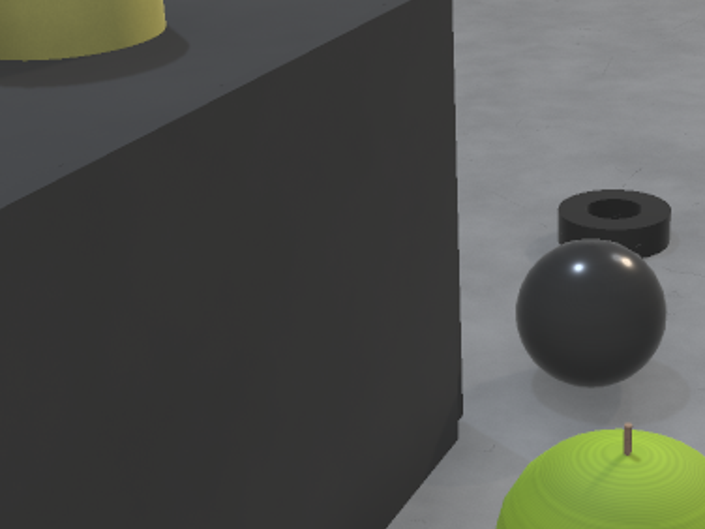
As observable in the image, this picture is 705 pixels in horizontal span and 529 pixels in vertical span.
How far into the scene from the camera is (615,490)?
1.254 ft

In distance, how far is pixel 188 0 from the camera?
18.77 inches

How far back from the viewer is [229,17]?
44.6cm

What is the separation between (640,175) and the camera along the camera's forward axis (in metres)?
0.844

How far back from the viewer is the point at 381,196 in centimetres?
45.4

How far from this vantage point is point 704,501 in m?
0.382

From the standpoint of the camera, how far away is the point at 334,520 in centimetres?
45.5

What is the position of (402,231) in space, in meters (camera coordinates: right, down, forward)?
(0.018, -0.012, 0.473)

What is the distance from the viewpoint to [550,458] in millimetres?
407

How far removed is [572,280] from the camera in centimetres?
55.8
